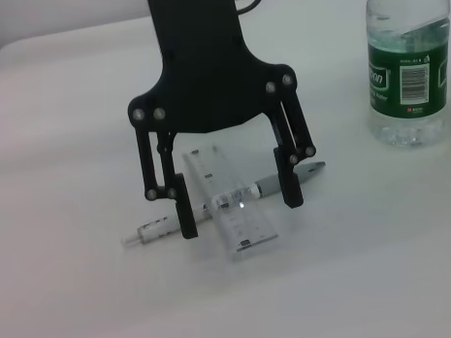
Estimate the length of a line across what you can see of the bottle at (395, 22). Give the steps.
Real size ≈ 5.7 cm
Edge pixels: (367, 22), (448, 22)
Size in the image = 448 - 367 = 81 px
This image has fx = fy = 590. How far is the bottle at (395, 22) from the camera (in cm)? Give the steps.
Depth = focal length × real size / size in the image = 590 × 5.7 / 81 = 41.5 cm
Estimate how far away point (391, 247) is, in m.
0.36
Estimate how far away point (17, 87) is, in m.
0.61
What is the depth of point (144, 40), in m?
0.71
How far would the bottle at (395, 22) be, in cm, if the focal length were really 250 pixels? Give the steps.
Depth = focal length × real size / size in the image = 250 × 5.7 / 81 = 17.6 cm
